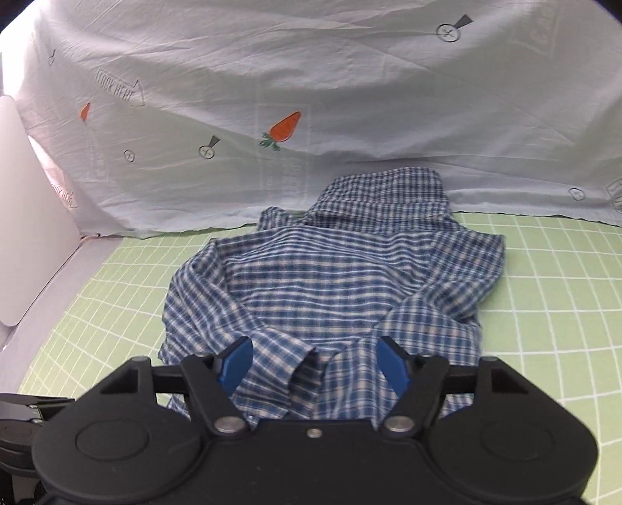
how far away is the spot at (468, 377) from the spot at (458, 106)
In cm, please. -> 35.9
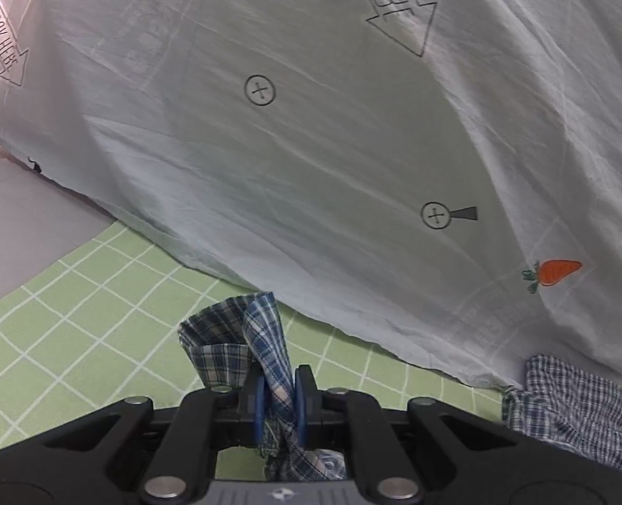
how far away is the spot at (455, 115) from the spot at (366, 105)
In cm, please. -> 7.2
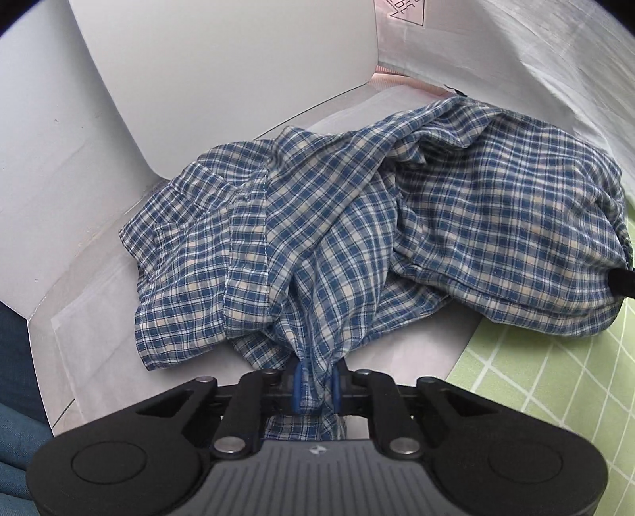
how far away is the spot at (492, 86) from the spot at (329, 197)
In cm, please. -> 29.3
